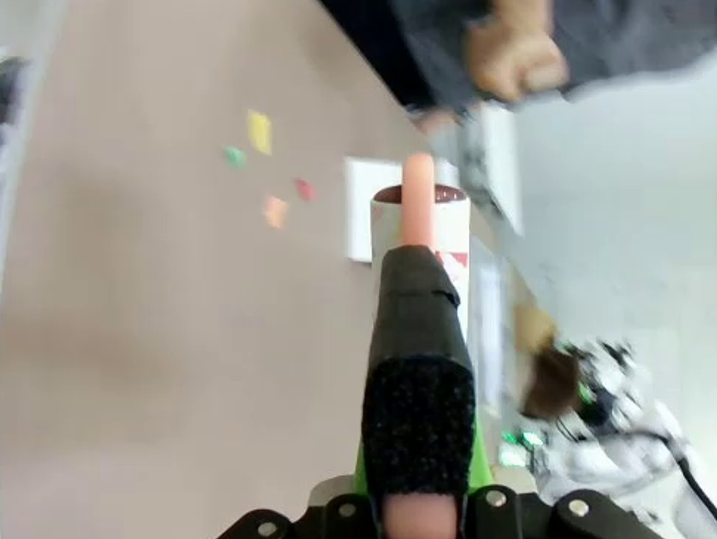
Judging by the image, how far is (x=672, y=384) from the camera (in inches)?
135.18

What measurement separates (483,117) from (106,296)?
4.611ft

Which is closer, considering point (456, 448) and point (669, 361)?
point (456, 448)

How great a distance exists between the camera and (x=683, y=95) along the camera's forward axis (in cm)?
271.9

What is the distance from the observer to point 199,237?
1.062 ft

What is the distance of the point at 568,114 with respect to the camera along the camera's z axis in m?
3.204

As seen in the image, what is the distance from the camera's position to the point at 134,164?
27.5 cm

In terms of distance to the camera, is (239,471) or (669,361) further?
(669,361)

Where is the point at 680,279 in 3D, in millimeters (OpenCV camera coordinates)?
(2435, 44, 3530)

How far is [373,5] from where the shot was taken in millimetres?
748

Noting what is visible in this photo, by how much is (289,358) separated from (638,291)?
12.928 ft

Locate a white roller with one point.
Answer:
(388, 234)

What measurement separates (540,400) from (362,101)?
2.499ft

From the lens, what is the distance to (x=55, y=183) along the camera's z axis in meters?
0.225

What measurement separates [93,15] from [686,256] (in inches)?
165.74

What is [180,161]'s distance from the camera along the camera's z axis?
310mm

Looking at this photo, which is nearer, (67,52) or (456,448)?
(456,448)

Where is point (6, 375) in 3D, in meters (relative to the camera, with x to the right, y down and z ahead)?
(-0.153, 0.043, 0.193)
